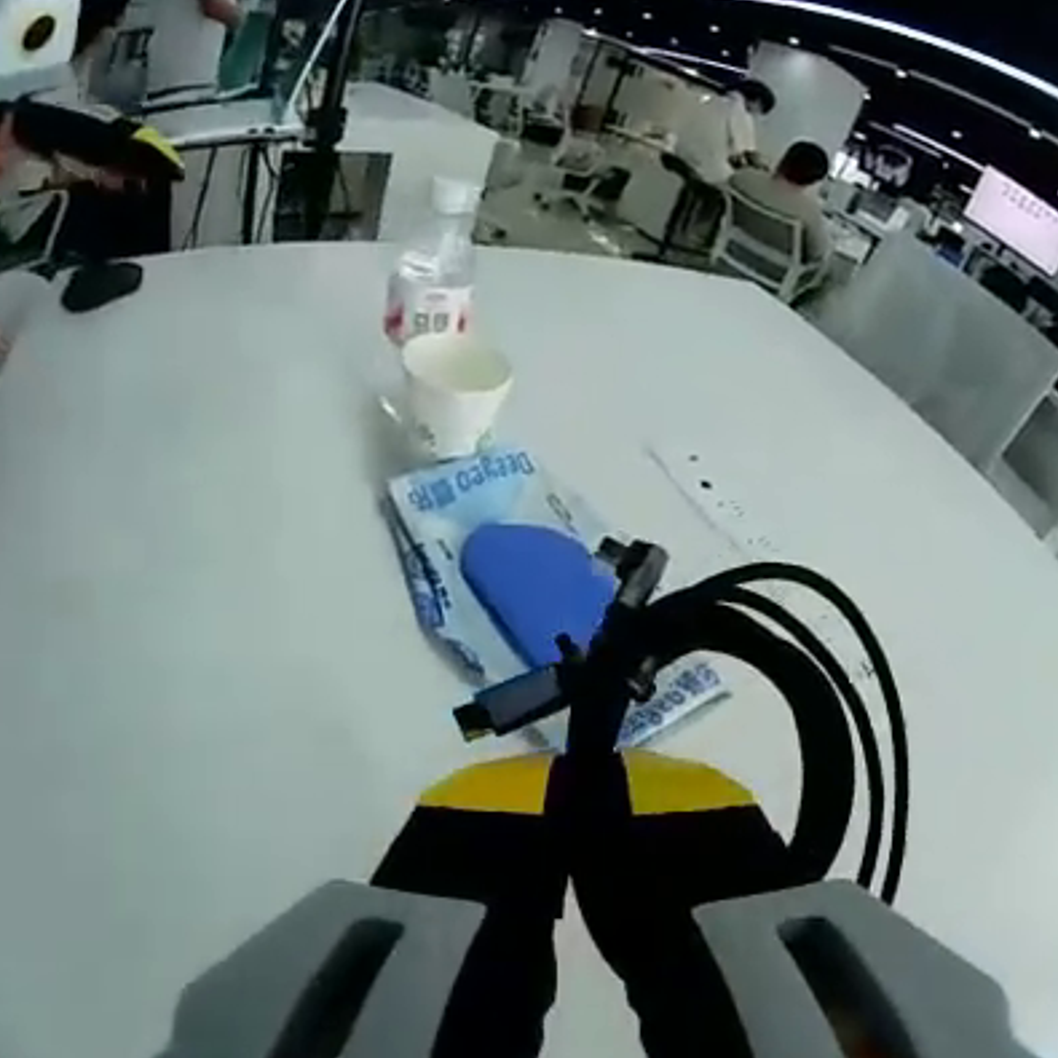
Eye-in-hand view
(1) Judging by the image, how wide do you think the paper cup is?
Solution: Around 6.3 cm, I'd say.
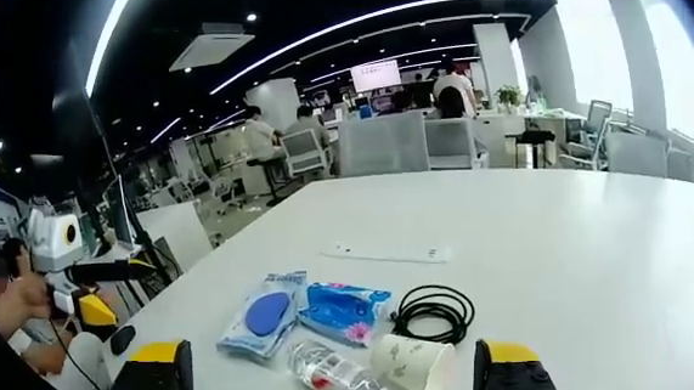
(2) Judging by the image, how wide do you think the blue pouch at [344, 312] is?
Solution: Around 9.3 cm, I'd say.
